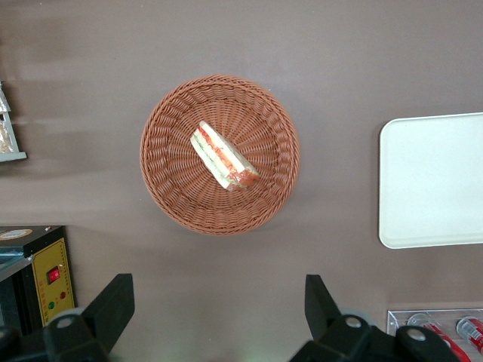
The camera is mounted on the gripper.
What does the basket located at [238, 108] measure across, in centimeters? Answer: It's about 29 centimeters across.
